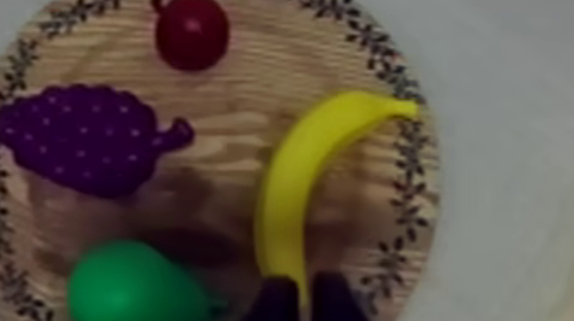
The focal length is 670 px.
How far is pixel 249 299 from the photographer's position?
39.4 centimetres

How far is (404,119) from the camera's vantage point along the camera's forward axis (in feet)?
1.381

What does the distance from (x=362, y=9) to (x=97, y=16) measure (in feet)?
0.581

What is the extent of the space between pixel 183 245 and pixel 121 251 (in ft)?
0.195

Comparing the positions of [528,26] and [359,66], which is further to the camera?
[528,26]

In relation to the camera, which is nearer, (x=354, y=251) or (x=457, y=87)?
(x=354, y=251)

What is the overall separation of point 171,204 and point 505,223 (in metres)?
0.214

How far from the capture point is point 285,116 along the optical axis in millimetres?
425

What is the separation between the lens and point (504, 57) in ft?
1.480

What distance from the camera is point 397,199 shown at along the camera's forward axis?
0.409 m

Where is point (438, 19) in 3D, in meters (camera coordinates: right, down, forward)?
(0.105, -0.099, 0.454)

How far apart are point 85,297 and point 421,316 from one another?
202 mm

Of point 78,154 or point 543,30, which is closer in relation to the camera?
point 78,154

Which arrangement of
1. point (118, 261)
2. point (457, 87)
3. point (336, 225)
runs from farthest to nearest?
point (457, 87)
point (336, 225)
point (118, 261)

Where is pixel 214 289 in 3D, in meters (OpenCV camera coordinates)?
(-0.044, 0.077, 0.396)

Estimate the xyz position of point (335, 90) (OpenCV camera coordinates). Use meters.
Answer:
(0.031, -0.045, 0.429)

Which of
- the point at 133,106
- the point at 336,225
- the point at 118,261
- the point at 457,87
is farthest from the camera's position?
the point at 457,87

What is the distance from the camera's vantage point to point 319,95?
0.430 m

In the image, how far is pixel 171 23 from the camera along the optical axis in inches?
15.59

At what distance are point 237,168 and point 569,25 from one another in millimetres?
268

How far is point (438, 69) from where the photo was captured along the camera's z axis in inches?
17.49

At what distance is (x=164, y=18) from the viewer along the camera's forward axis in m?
0.397

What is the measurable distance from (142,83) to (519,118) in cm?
25.4
